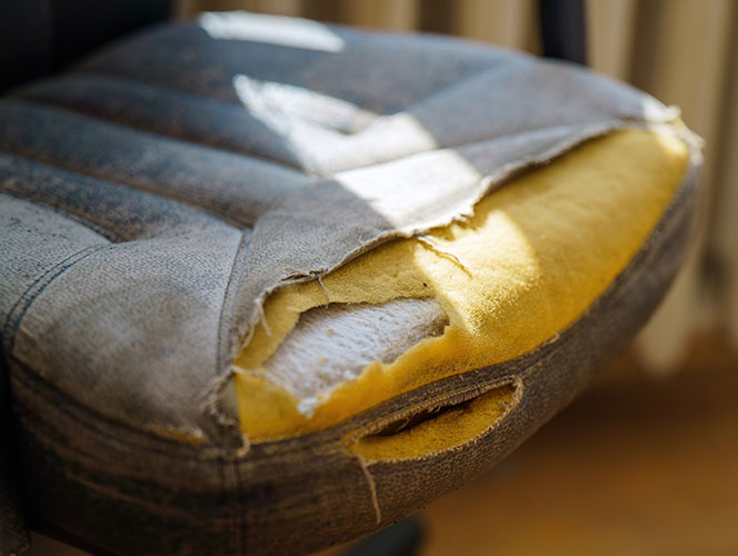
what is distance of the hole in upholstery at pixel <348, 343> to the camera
Approx. 63.1 centimetres
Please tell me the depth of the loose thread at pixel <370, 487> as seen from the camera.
Approx. 60.7 centimetres
